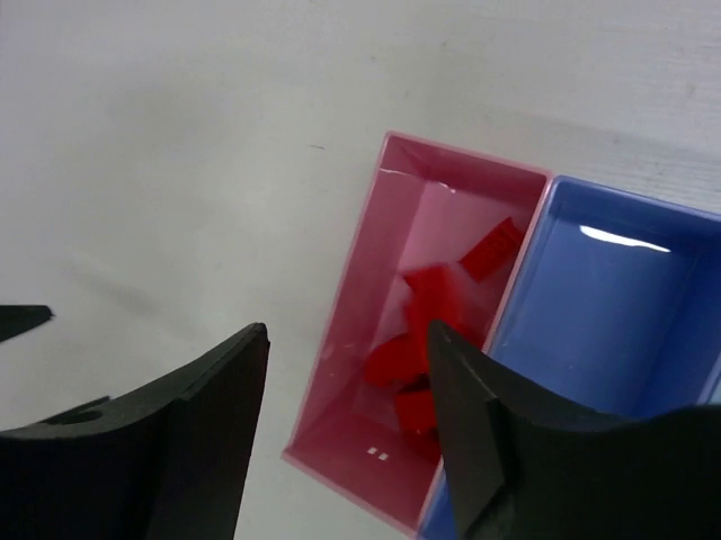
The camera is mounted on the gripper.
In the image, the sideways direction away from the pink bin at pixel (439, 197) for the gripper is left.
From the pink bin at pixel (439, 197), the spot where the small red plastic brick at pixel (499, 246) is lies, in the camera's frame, 3 centimetres right, 3 centimetres down and 2 centimetres back.
